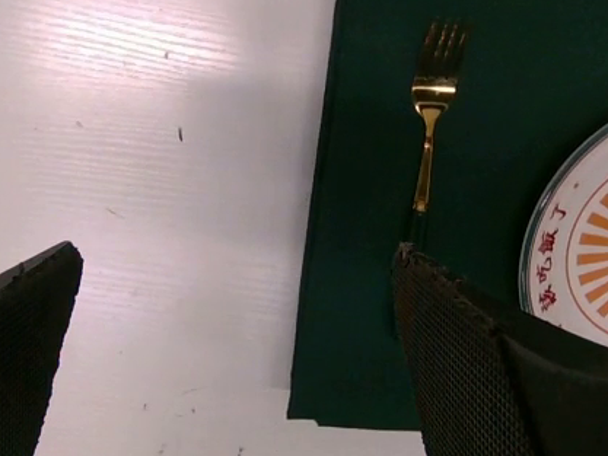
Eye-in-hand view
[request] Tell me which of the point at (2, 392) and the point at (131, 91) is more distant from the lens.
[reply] Probably the point at (131, 91).
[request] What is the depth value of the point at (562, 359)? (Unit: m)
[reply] The depth is 0.080 m.
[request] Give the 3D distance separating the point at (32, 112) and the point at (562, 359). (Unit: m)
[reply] My estimate is 0.314 m.
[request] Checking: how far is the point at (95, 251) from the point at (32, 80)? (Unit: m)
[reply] I'd say 0.107 m.
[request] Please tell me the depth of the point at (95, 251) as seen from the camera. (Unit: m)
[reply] Its depth is about 0.343 m.
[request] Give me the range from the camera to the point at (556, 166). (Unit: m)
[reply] 0.344 m from the camera.
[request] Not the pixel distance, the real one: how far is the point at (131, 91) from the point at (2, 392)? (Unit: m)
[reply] It's about 0.242 m.
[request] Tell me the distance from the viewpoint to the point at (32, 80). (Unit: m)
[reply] Somewhere near 0.310 m.
